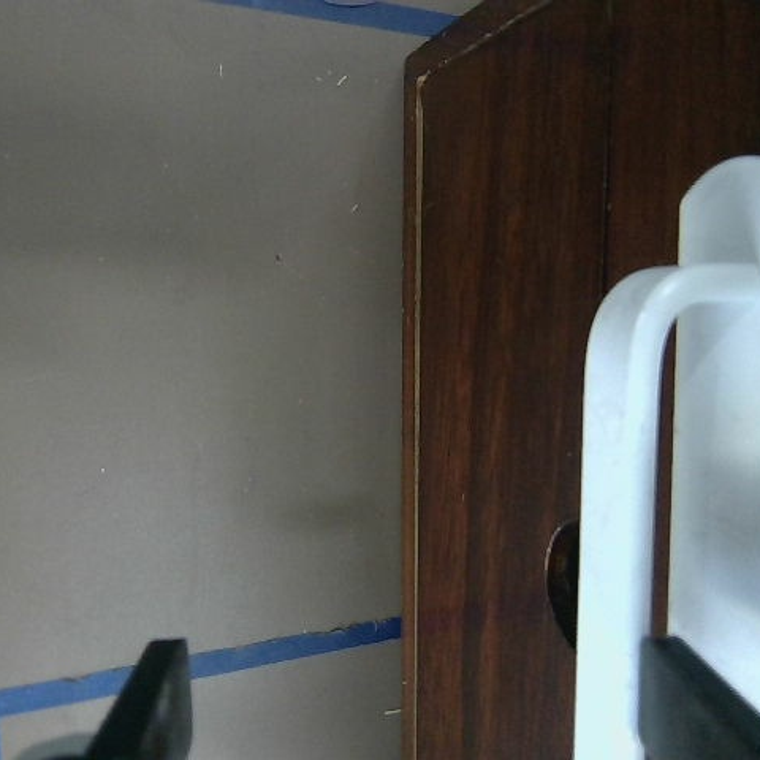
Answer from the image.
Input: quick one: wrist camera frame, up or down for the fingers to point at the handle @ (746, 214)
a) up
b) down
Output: a)
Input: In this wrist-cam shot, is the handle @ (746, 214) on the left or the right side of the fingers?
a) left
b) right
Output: b)
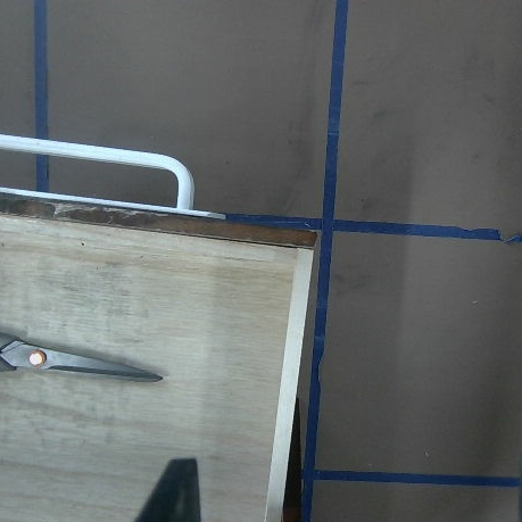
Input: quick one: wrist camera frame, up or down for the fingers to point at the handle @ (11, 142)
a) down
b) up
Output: b)
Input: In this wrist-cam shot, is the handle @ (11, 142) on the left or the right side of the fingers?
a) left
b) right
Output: a)
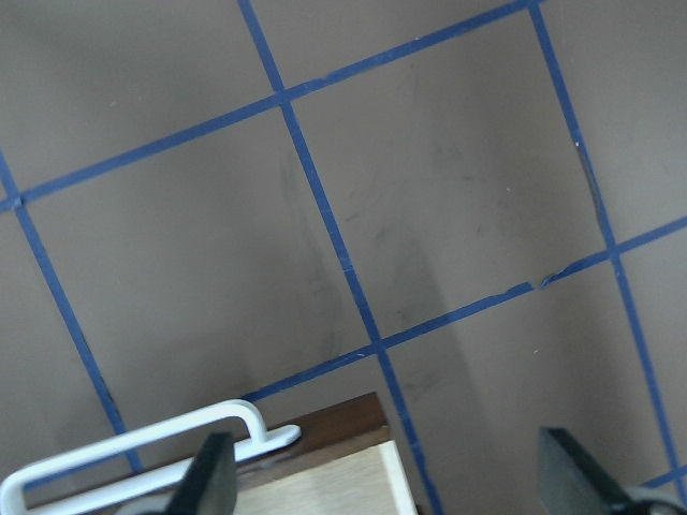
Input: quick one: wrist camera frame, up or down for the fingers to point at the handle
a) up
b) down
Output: b)
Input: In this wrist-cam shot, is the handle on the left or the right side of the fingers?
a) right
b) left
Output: b)
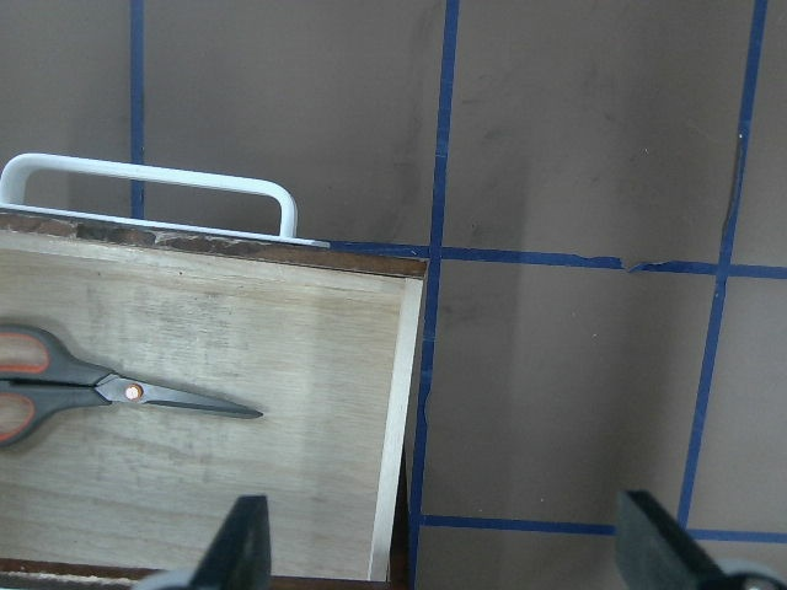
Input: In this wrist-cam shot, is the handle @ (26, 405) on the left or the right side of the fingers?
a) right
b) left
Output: b)
